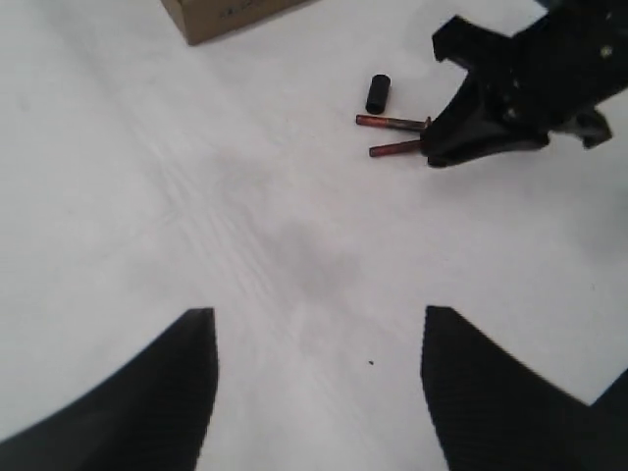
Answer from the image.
The loose sleeve @ <378, 93> — depth? Reply in plain English.
Answer: Its depth is about 44 cm.
Could you figure out which of the spot at <573, 70> and the spot at <287, 204> is farther away? Reply in plain English.
Answer: The spot at <287, 204> lies farther out.
Let me check the distance from the loose sleeve @ <378, 93> to the spot at <287, 204>. Reply in plain English.
Answer: Best guess: 13 cm.
